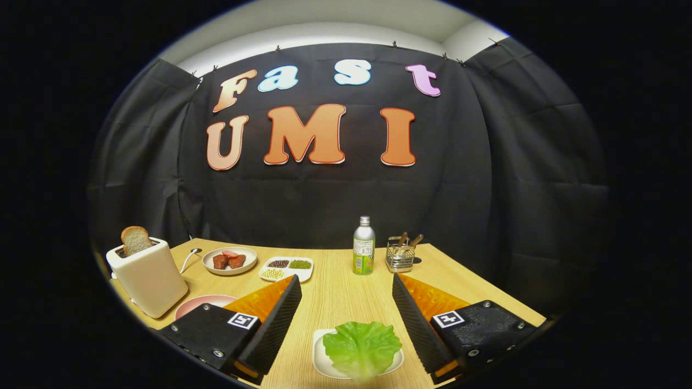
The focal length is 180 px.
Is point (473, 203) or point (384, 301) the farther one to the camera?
point (473, 203)

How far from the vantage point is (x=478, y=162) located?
719 millimetres

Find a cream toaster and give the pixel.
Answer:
(149, 276)

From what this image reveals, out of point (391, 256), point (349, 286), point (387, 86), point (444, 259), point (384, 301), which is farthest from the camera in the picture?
point (387, 86)

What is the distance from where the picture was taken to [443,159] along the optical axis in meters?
0.759

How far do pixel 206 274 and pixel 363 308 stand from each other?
504 mm

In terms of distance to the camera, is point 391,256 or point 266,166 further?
point 266,166

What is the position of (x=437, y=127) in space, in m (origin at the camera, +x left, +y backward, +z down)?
(-0.442, -0.741, -0.383)

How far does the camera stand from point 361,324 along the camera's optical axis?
26.9cm

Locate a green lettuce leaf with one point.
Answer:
[362, 347]

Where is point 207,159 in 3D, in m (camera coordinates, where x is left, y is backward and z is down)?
(0.808, -0.807, -0.248)

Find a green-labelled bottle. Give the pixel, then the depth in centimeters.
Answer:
(363, 246), 49.2 centimeters

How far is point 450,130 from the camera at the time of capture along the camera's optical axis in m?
0.736

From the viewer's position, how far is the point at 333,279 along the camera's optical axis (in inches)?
19.62

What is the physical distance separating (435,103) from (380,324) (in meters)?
1.028

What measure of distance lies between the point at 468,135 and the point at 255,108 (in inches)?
43.12

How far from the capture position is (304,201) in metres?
0.802

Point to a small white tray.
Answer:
(322, 360)

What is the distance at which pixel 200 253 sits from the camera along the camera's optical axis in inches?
20.57

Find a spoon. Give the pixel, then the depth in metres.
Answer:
[404, 238], 0.447 metres

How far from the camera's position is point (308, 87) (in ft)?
2.440

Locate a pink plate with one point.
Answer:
(193, 306)

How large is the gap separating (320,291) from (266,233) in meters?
0.525
